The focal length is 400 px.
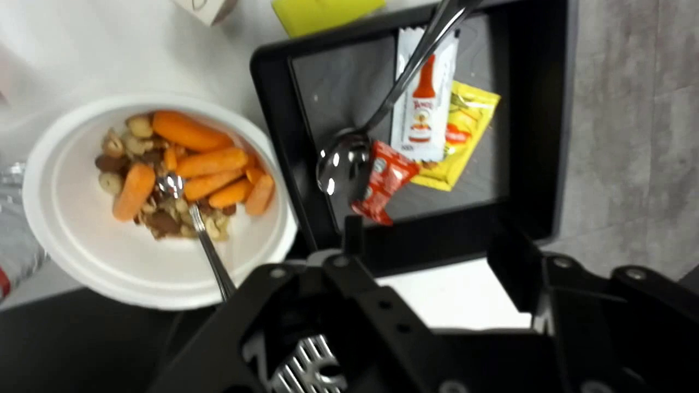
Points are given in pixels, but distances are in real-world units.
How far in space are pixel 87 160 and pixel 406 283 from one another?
0.260 metres

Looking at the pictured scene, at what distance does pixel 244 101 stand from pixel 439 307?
0.248 m

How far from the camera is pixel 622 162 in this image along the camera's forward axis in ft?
4.054

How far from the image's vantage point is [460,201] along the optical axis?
309mm

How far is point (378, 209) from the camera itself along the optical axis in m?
0.285

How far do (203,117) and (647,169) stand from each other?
1.426 metres

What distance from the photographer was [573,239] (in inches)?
54.53

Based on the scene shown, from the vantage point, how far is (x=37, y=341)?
0.310 meters

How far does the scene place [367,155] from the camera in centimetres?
27.2

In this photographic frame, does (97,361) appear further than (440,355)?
Yes

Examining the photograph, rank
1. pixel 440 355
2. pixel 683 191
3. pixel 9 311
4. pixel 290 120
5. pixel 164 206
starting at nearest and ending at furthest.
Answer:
pixel 440 355 < pixel 290 120 < pixel 164 206 < pixel 9 311 < pixel 683 191

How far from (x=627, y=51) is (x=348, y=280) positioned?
1.286 metres

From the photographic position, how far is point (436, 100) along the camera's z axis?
0.841 feet

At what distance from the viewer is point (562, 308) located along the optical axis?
94 mm

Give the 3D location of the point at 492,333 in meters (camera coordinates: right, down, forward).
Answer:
(0.033, 0.032, 0.095)

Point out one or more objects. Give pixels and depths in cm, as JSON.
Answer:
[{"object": "black tray", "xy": [538, 109], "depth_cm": 24.8}, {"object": "white bowl", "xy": [70, 234], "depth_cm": 24.8}]

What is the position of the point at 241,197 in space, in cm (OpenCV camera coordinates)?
(-7.8, -0.1, 28.1)

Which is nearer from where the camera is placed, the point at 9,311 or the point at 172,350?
the point at 172,350
